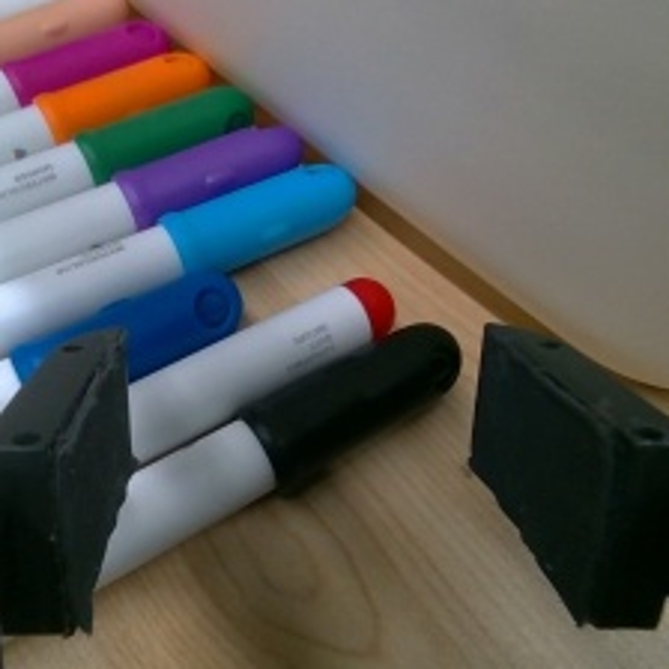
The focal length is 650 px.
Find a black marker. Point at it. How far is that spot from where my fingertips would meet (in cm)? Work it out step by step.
Where the fingertips would meet: at (297, 375), depth ≈ 11.2 cm
Black marker: at (318, 416), depth ≈ 11.9 cm
Ahead = object depth - fingertip depth = 11.9 - 11.2 = 0.7 cm
Right of the fingertips ≈ 0.4 cm
Down from the fingertips ≈ 0.8 cm
Straight-line distance = √(ahead² + right² + down²) = √(0.7² + 0.4² + 0.8²) = 1.1 cm
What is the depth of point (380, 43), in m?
0.124
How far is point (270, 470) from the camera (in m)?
0.116
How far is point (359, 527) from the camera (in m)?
0.123
